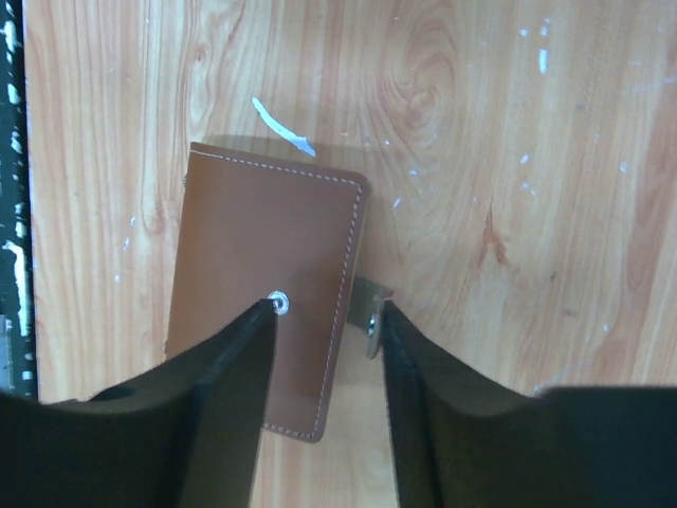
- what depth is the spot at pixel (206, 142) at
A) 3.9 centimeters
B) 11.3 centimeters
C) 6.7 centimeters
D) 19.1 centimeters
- D) 19.1 centimeters
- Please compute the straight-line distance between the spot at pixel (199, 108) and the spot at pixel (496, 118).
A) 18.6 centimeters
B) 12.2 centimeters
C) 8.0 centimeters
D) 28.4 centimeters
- B) 12.2 centimeters
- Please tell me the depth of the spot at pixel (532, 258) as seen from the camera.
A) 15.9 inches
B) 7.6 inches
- B) 7.6 inches
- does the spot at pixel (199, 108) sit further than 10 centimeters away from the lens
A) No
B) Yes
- B) Yes
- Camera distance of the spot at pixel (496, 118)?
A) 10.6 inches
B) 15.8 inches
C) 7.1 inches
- C) 7.1 inches
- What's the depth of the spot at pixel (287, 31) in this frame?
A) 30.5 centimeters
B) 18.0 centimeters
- B) 18.0 centimeters
